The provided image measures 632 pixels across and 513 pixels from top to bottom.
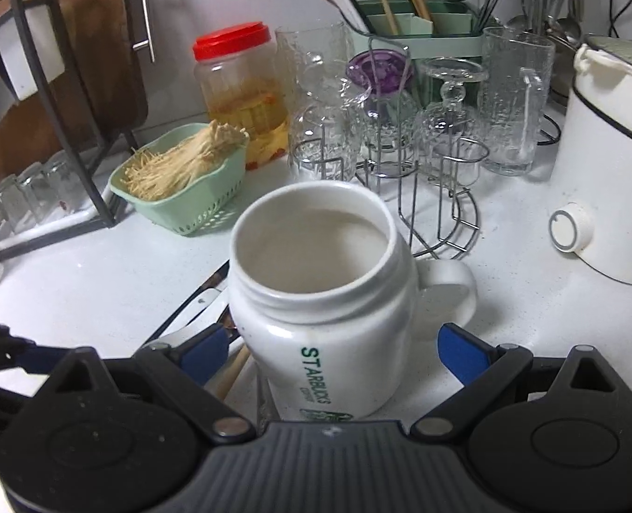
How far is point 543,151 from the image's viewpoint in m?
0.365

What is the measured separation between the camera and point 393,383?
17.3 cm

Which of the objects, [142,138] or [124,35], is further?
[142,138]

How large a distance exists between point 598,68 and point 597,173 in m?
0.082

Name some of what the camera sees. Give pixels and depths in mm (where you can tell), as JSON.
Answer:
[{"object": "red-lidded jar", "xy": [239, 95], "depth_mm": 349}, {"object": "dark dish rack", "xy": [53, 118], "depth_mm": 258}, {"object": "green utensil caddy", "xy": [416, 26], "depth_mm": 315}, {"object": "white electric pot", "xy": [631, 166]}]

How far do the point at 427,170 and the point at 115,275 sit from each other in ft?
1.082

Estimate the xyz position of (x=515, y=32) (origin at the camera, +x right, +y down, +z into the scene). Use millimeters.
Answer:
(209, -237, 261)

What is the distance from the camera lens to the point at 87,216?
1.181ft

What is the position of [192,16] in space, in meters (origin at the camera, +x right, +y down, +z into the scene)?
(-0.166, -0.309, 0.346)

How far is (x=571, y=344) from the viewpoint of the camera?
19.7cm

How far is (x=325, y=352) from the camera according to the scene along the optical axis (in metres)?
0.123

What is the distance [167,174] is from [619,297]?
439mm

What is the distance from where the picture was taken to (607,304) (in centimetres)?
20.8

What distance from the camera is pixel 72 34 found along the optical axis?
0.938ft

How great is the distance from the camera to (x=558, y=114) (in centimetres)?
43.0

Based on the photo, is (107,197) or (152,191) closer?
(152,191)

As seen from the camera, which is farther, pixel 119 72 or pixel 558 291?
pixel 119 72

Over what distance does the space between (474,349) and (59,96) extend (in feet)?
1.608
